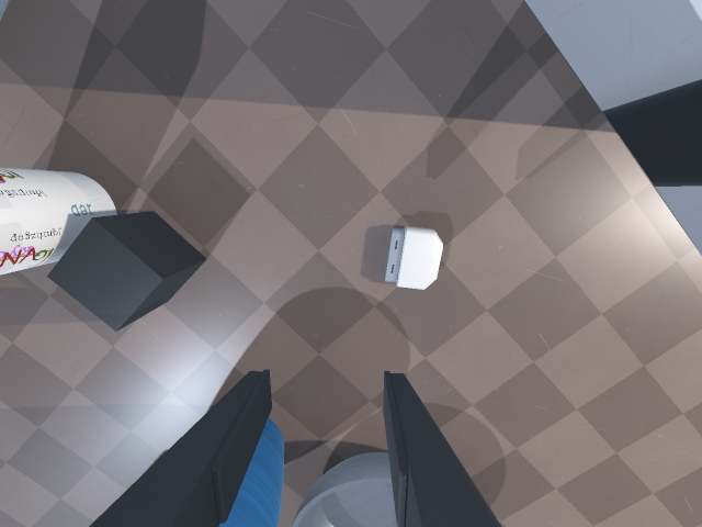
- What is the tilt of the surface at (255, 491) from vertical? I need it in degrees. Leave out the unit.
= 6
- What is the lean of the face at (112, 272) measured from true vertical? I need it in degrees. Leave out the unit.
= 90
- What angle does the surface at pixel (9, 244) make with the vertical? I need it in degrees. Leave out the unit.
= 0
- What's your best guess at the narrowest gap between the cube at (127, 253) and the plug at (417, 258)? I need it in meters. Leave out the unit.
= 0.108
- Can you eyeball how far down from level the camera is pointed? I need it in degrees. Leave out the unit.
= 75
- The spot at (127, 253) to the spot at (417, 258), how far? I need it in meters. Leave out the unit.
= 0.143
